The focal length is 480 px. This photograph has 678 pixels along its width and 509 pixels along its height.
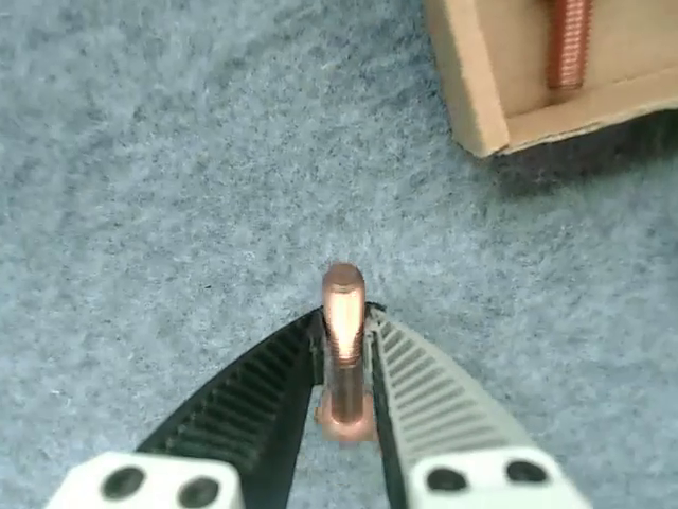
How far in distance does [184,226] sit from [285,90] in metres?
0.053

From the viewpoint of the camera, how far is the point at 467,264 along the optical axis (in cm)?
14.9

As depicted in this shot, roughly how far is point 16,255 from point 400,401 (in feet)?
0.467

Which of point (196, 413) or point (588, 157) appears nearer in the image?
point (196, 413)

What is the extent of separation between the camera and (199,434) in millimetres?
85

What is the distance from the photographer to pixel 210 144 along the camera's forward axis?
0.145 meters

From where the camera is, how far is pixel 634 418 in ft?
0.522

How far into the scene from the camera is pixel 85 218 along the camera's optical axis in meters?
0.156

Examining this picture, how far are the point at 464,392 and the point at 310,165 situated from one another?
0.082 metres

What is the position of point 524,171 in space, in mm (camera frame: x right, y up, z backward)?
(54, 24, -140)

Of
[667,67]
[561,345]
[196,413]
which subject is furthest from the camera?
[561,345]

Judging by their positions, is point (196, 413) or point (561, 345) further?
point (561, 345)

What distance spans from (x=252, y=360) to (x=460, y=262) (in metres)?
0.074

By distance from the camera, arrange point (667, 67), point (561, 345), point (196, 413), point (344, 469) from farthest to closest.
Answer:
point (344, 469) > point (561, 345) > point (667, 67) > point (196, 413)

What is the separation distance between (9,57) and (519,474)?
17.2 cm

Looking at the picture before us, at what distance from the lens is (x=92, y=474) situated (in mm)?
73

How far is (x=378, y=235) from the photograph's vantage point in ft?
0.489

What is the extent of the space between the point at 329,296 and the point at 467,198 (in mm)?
56

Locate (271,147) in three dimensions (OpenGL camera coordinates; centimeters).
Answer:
(-2.1, 3.2, -14.4)

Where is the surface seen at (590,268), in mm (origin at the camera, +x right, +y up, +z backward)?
(76, -5, -146)

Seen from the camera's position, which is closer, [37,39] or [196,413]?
[196,413]

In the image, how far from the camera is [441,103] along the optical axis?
0.136 m

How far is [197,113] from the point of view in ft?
0.469
